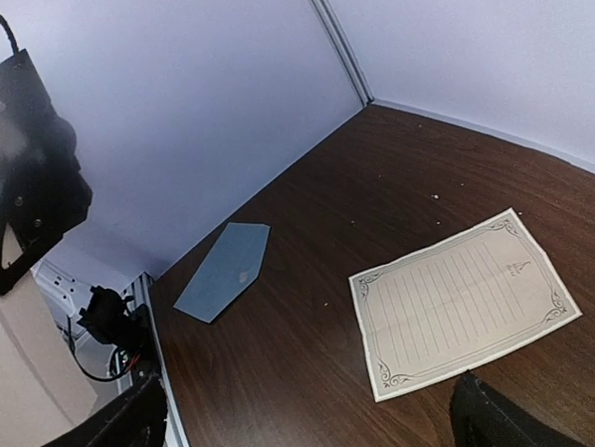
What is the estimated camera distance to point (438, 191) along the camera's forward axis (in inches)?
19.82

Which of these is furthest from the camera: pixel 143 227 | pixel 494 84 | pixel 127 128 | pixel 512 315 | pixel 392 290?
pixel 143 227

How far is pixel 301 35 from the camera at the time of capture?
0.710 metres

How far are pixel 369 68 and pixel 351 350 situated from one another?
0.654m

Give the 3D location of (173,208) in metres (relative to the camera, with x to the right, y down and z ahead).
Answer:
(-0.282, -0.034, 0.734)

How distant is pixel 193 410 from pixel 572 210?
0.614m

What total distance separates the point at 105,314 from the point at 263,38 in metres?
0.643

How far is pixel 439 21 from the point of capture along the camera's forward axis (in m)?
0.475

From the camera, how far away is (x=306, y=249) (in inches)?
22.14

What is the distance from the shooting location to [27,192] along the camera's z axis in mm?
177

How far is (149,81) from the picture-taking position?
598 mm

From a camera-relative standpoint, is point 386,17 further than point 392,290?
Yes

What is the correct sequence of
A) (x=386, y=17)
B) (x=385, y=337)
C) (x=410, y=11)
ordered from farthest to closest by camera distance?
(x=386, y=17)
(x=410, y=11)
(x=385, y=337)

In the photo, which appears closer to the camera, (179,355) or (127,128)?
(179,355)

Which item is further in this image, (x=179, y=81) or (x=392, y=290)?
(x=179, y=81)

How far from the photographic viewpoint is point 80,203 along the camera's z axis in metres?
0.210

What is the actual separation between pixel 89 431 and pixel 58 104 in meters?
0.690

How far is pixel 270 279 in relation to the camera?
1.814 feet

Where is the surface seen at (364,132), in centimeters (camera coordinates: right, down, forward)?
(14.8, -19.9, 71.7)

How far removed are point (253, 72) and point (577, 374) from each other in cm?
77.4

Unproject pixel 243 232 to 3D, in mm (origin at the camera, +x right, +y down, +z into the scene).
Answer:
(-110, 18, 678)

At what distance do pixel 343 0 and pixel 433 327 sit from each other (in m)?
0.677

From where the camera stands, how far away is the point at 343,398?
0.358 metres
